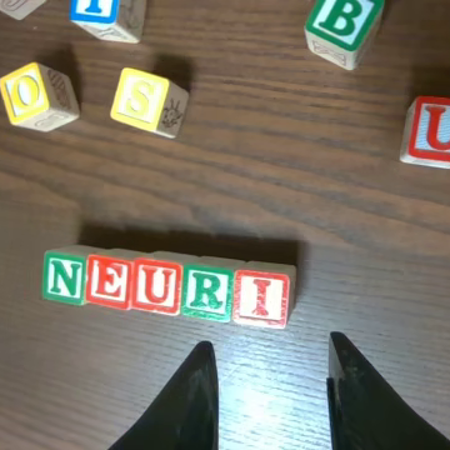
If the red-edged cube seen at (443, 119) slid into the yellow cube seen at (40, 111), which way would the yellow cube seen at (40, 111) get knocked from the camera's view, right or left?
Left.

Scanning the image column by column from right to left, which do you reach first, the red-edged cube seen at (443, 119) or the yellow cube seen at (40, 111)?
The red-edged cube.

